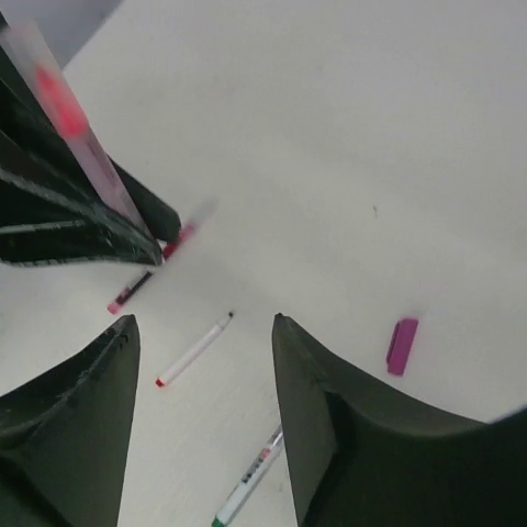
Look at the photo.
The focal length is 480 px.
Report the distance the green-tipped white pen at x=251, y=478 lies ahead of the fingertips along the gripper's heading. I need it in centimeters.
1.8 cm
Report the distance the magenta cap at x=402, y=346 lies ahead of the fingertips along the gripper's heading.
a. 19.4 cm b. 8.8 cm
b
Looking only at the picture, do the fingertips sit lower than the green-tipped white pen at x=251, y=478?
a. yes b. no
b
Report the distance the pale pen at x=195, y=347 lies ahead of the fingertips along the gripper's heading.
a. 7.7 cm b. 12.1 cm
b
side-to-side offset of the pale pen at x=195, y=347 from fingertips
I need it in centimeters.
1.2 cm to the left
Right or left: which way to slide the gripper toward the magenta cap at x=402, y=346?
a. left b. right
b
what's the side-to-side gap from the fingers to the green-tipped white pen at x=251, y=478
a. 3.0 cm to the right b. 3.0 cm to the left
a
